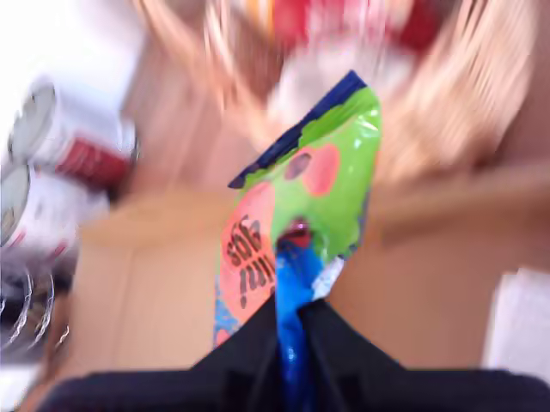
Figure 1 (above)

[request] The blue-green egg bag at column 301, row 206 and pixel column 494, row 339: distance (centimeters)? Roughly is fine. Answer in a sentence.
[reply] The blue-green egg bag at column 301, row 206 and pixel column 494, row 339 sit about 19 centimetres from each other.
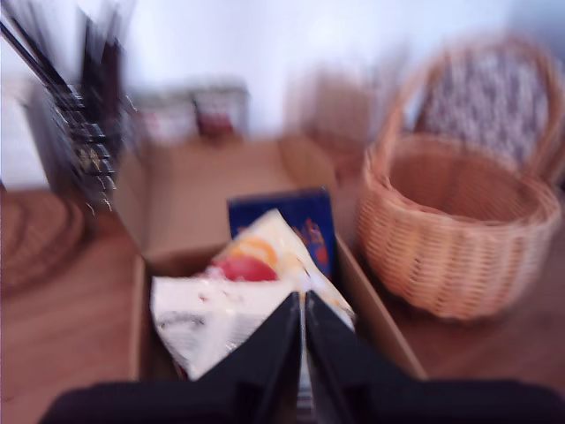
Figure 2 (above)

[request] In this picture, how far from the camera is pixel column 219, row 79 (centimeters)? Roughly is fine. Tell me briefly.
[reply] Pixel column 219, row 79 sits 71 centimetres from the camera.
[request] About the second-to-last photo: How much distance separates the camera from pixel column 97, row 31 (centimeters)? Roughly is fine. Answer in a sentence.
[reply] The camera sees pixel column 97, row 31 at a depth of 56 centimetres.
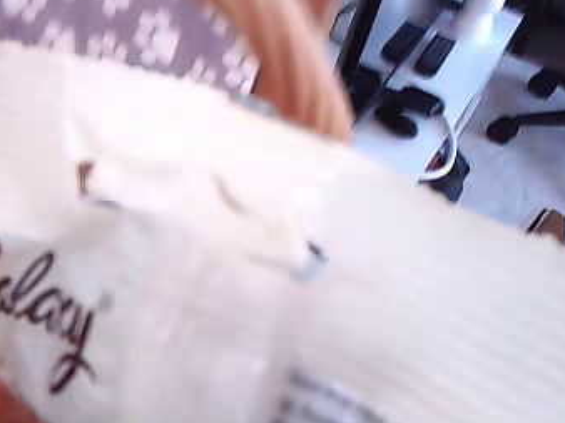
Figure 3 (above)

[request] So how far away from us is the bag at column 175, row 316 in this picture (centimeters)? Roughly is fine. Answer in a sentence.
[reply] The distance between the lens and the bag at column 175, row 316 is 8 centimetres.
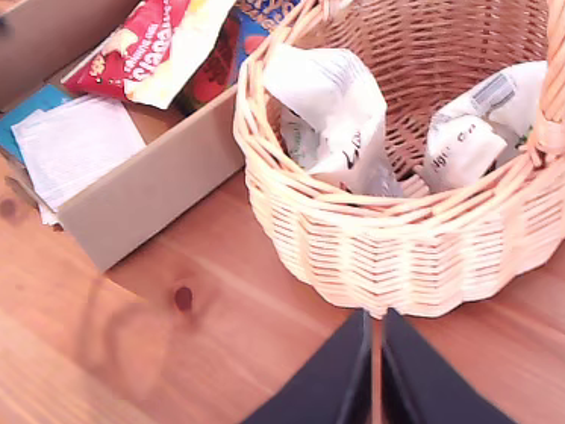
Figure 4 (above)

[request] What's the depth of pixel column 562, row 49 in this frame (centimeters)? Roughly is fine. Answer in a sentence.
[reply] The z-distance from the camera to pixel column 562, row 49 is 25 centimetres.
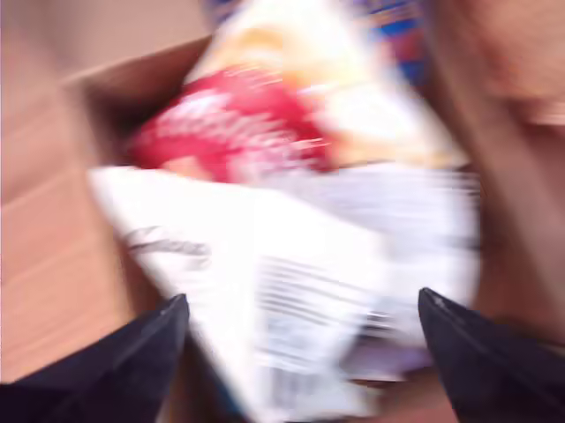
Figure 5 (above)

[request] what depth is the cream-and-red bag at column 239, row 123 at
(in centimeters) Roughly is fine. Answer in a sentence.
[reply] Relative to the camera, the cream-and-red bag at column 239, row 123 sits at a depth of 22 centimetres.
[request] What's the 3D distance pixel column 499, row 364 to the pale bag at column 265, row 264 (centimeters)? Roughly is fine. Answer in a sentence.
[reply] In the real scene, pixel column 499, row 364 and the pale bag at column 265, row 264 are separated by 11 centimetres, point to point.
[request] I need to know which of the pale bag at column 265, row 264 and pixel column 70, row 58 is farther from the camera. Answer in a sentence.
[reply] From the camera's viewpoint, the farther of the pale bag at column 265, row 264 and pixel column 70, row 58 is pixel column 70, row 58.
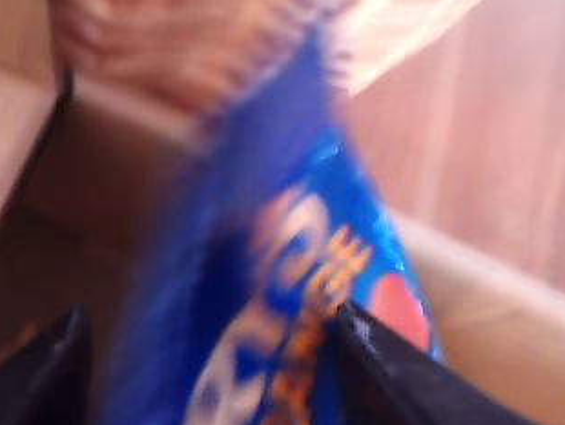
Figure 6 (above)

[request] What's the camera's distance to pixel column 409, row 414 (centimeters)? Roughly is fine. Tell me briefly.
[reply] The depth at pixel column 409, row 414 is 10 centimetres.
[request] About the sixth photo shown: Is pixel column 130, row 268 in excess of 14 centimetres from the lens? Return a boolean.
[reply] True
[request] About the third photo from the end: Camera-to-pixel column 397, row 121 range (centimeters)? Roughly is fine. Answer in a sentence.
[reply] The z-distance from the camera to pixel column 397, row 121 is 47 centimetres.
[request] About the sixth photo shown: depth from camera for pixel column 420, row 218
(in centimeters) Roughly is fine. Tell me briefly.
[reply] The depth at pixel column 420, row 218 is 23 centimetres.
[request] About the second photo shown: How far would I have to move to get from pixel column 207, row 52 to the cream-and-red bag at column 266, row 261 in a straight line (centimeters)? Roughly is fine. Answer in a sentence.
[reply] Going straight from pixel column 207, row 52 to the cream-and-red bag at column 266, row 261 covers 45 centimetres.
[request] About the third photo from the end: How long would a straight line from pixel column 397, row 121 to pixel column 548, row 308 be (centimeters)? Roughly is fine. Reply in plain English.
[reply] Straight-line distance, pixel column 397, row 121 to pixel column 548, row 308: 16 centimetres.
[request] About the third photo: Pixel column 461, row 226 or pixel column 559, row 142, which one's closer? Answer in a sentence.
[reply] For pixel column 559, row 142 versus pixel column 461, row 226, closer to the camera is pixel column 461, row 226.
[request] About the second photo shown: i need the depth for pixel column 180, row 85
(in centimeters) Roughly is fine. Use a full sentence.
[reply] The distance between the camera and pixel column 180, row 85 comes out to 69 centimetres.
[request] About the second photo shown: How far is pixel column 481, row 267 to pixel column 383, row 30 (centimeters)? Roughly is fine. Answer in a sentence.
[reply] Going straight from pixel column 481, row 267 to pixel column 383, row 30 covers 61 centimetres.
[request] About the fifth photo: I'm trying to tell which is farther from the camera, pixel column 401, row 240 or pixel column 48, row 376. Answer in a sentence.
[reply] Of pixel column 401, row 240 and pixel column 48, row 376, the camera is farther from pixel column 401, row 240.
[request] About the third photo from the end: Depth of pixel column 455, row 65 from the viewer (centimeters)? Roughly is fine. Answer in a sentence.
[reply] Seen from the camera, pixel column 455, row 65 lies at a depth of 45 centimetres.
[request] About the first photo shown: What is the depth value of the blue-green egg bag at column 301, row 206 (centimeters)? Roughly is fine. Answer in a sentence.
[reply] As far as I can tell, the blue-green egg bag at column 301, row 206 is 12 centimetres from the camera.
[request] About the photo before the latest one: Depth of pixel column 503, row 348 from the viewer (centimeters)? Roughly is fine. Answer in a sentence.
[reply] Relative to the camera, pixel column 503, row 348 sits at a depth of 9 centimetres.
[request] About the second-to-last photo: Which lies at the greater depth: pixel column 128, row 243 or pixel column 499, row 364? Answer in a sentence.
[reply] Ranking pixel column 128, row 243 and pixel column 499, row 364 by depth, the farther comes out as pixel column 128, row 243.
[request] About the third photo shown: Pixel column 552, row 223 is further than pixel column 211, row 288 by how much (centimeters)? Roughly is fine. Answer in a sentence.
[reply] Compared with pixel column 211, row 288, pixel column 552, row 223 is farther from the lens by 158 centimetres.
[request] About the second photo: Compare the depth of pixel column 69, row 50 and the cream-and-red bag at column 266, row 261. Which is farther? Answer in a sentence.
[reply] Of pixel column 69, row 50 and the cream-and-red bag at column 266, row 261, the camera is farther from pixel column 69, row 50.
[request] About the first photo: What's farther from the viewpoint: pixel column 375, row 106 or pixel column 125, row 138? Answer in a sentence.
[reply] Between pixel column 375, row 106 and pixel column 125, row 138, the greater distance from the camera belongs to pixel column 125, row 138.
